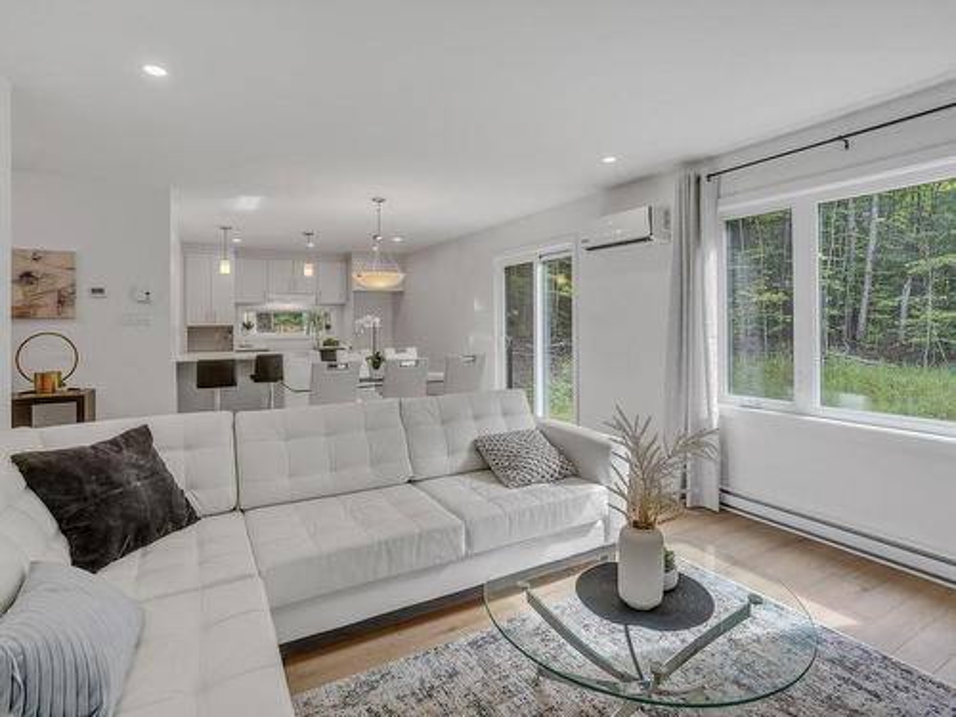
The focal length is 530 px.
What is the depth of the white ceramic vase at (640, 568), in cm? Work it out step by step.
Edges: (640, 528), (640, 610)
Real size ≈ 25.0 cm
Size in the image = 610 - 528 = 82 px
Distance from the camera = focal length · real size / size in the image = 530 · 25.0 / 82 = 161.6 cm
